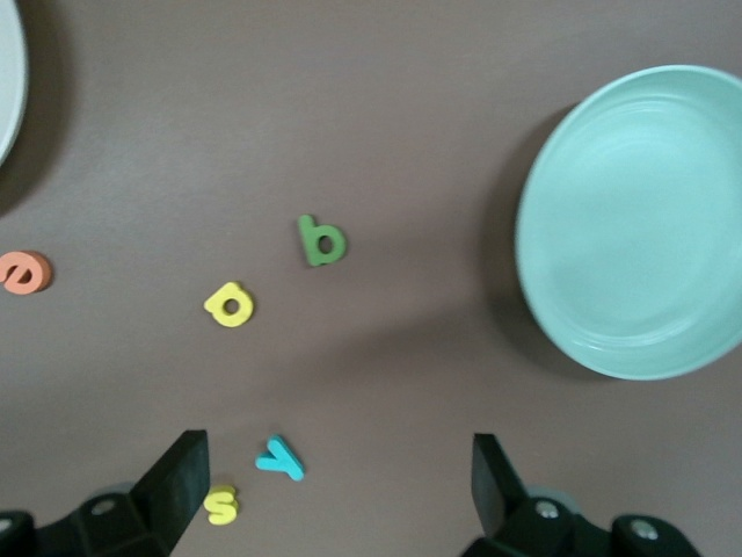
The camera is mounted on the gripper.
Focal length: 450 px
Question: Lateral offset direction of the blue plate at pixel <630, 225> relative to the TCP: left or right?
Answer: right

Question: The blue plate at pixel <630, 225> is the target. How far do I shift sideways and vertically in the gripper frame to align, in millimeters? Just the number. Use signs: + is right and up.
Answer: (186, 80)

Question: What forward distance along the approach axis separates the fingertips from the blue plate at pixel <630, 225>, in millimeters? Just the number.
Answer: 147

